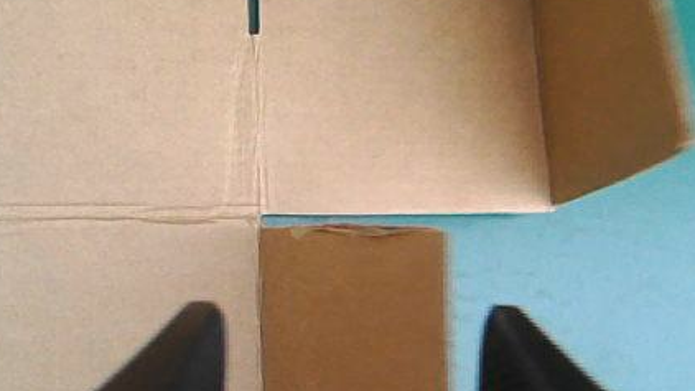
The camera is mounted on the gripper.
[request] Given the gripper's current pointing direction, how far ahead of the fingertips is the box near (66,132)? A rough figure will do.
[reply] Approximately 127 millimetres
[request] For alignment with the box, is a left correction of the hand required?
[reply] Yes
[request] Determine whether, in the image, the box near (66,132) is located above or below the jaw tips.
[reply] Above
